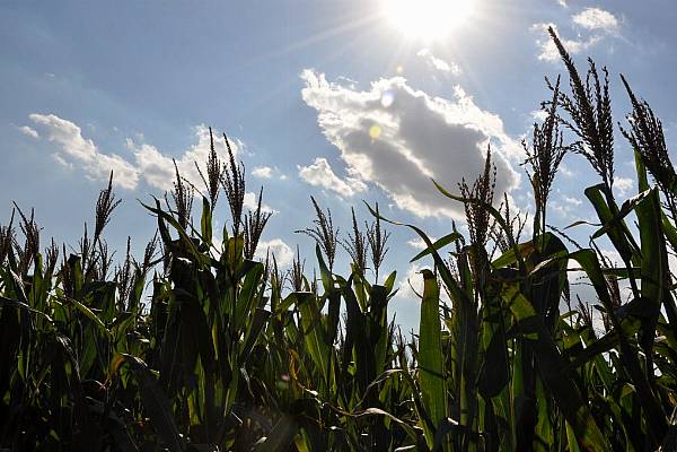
<question>How wide must the gripper open to fit around the green leaf at (x=431, y=354)?</question>
<answer>0.2 ft</answer>
